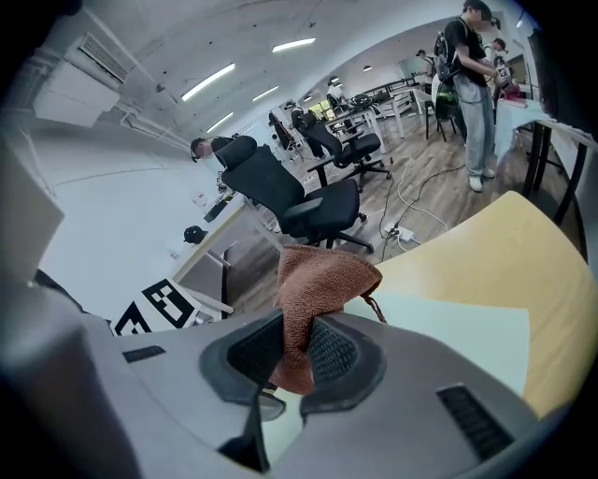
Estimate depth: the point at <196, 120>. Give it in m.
Roughly 3.541 m
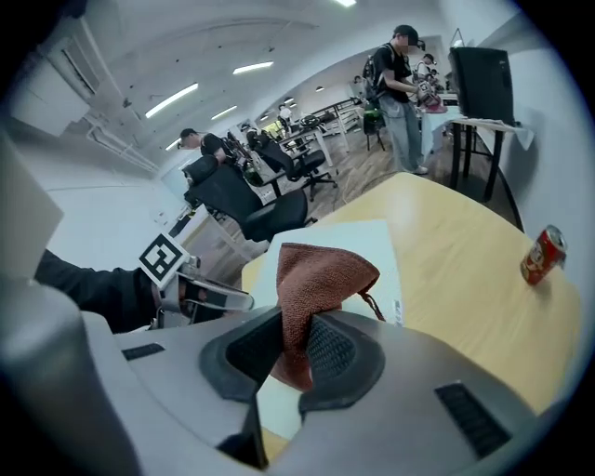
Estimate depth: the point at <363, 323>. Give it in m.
Roughly 0.067 m
